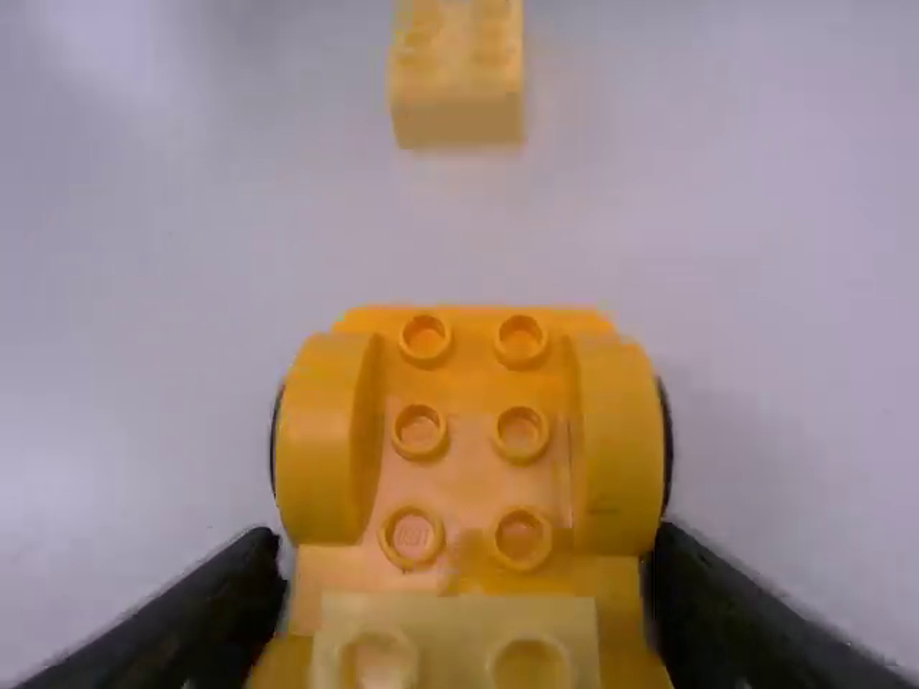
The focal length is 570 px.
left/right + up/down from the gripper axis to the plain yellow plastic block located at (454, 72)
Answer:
left by 0.3 cm, up by 7.4 cm
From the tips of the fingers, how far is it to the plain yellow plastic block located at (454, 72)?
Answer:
~10.5 cm
